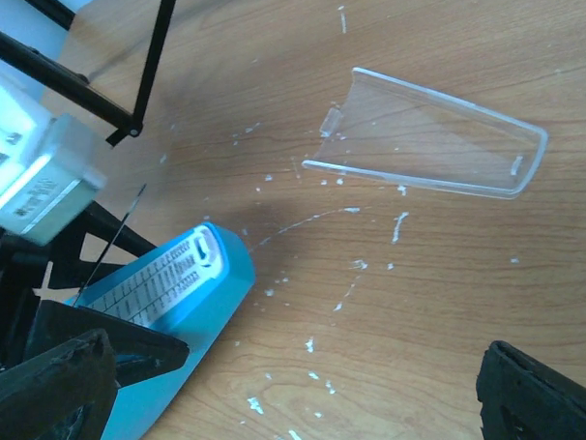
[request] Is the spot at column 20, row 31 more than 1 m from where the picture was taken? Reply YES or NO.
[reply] NO
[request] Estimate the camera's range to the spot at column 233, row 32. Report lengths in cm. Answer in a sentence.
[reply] In this image, the depth of the spot at column 233, row 32 is roughly 40.1 cm.
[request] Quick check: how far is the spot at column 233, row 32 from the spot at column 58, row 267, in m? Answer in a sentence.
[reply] The real-world distance between the spot at column 233, row 32 and the spot at column 58, row 267 is approximately 0.300 m.
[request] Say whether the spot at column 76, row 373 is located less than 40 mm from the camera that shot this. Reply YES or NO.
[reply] NO
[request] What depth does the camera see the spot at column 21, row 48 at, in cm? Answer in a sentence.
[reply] The camera sees the spot at column 21, row 48 at a depth of 30.2 cm.
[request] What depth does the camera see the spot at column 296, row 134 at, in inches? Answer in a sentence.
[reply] Along the camera's viewing axis, the spot at column 296, row 134 is 11.8 in out.
